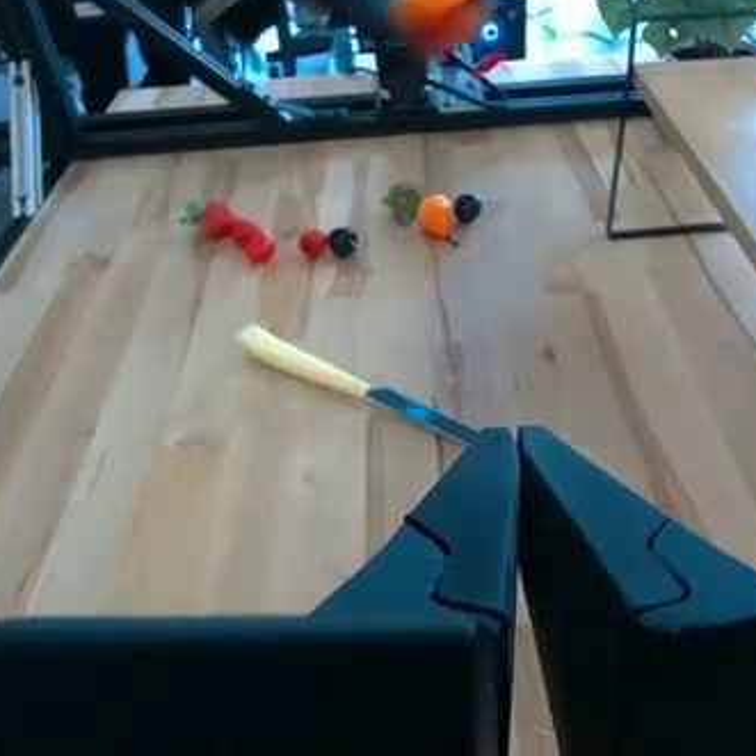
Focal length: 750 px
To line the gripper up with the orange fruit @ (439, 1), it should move 2 cm to the left and 8 cm up.
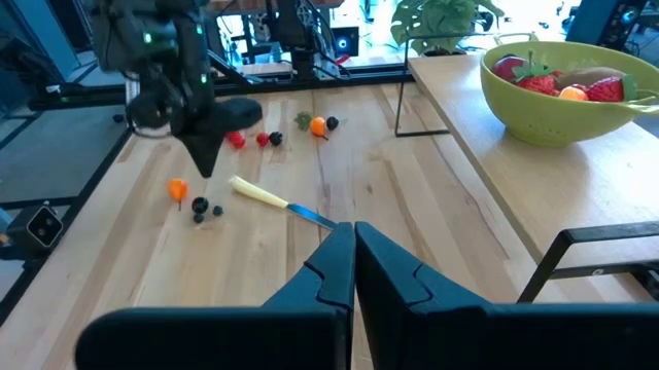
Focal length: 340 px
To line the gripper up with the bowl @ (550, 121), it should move 18 cm to the right and 1 cm up.
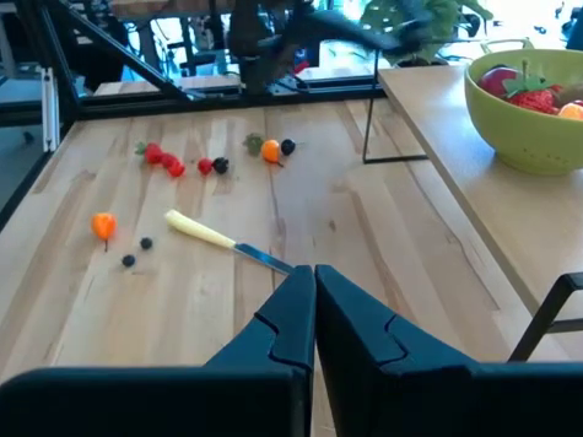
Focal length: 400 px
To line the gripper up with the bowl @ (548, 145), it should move 18 cm to the right and 1 cm up.
